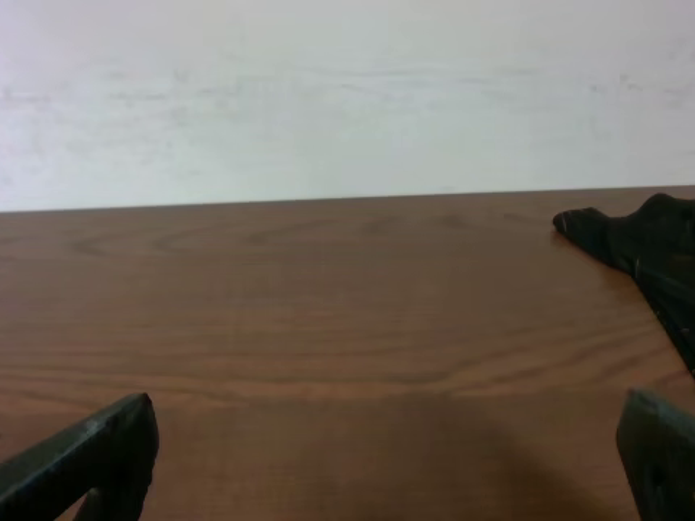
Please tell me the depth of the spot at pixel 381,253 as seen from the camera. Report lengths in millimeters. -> Roughly 493 mm
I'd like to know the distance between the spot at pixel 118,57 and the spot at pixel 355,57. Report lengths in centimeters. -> Roughly 26.3 cm
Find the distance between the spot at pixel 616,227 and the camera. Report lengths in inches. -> Roughly 18.7 in
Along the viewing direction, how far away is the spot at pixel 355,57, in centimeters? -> Roughly 52.5 cm
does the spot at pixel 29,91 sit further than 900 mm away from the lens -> Nope
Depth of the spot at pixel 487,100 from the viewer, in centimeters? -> Roughly 54.2 cm
